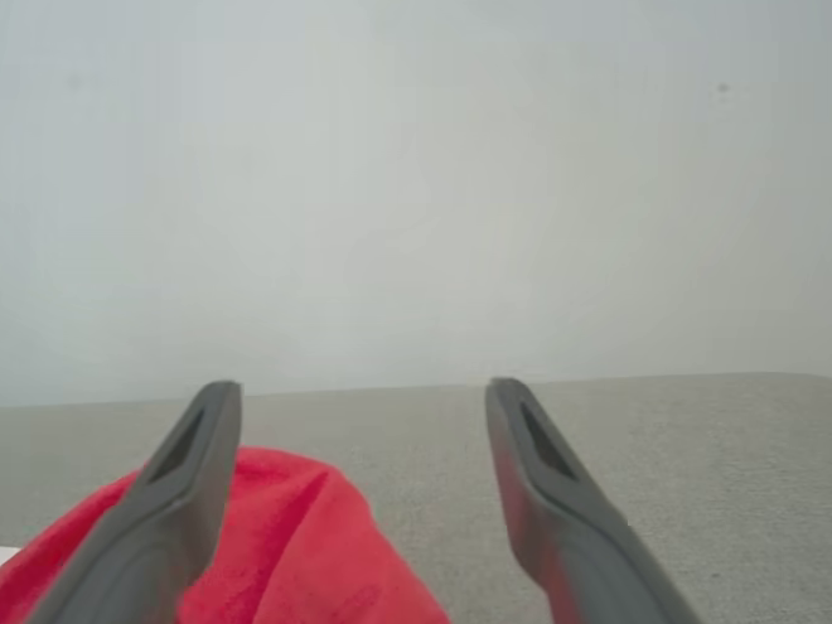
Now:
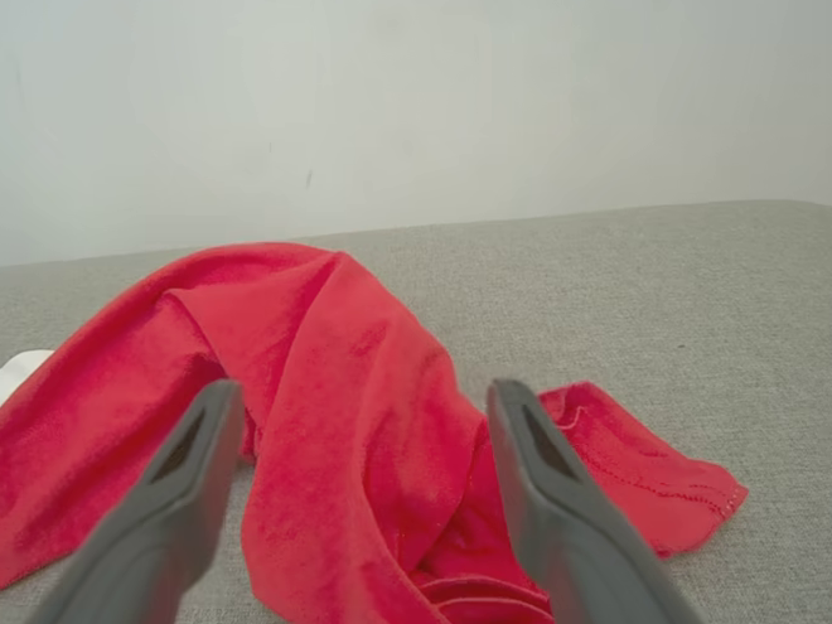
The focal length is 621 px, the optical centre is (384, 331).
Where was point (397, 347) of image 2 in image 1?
[387, 622]
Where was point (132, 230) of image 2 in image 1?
[123, 368]
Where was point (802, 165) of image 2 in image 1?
[817, 330]
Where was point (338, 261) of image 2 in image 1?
[325, 482]
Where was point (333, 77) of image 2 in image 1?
[338, 229]
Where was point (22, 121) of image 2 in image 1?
[21, 257]
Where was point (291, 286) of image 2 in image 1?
[270, 511]
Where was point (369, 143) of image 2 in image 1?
[373, 293]
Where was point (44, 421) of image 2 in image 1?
out of view
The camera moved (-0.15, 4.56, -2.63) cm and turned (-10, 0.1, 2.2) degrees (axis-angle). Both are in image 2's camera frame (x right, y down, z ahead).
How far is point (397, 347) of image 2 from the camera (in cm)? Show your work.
Same point in image 1: (387, 622)
Lens distortion: small
Corrected for the turn = (387, 622) rotated by (10, -0.1, -2.2) degrees = (394, 498)
Parallax in y = 498 - 347 = 151 px
Pixels from centre = 498 - 331 = 167 px
Depth = (focal length × move down - pixels from centre × move ahead) / parallax = (621 × 4.56 - 167 × (-2.63)) / 151 = (2831.76 - (-439.21)) / 151 = 3270.97 / 151 = 21.7 cm
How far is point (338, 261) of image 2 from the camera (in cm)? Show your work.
Same point in image 1: (325, 482)
Lens distortion: small
Corrected for the turn = (325, 482) rotated by (10, -0.1, -2.2) degrees = (329, 373)
Parallax in y = 373 - 261 = 112 px
Pixels from centre = 373 - 331 = 42 px
Depth = (focal length × move down - pixels from centre × move ahead) / parallax = (621 × 4.56 - 42 × (-2.63)) / 112 = (2831.76 - (-110.46)) / 112 = 2942.22 / 112 = 26.3 cm
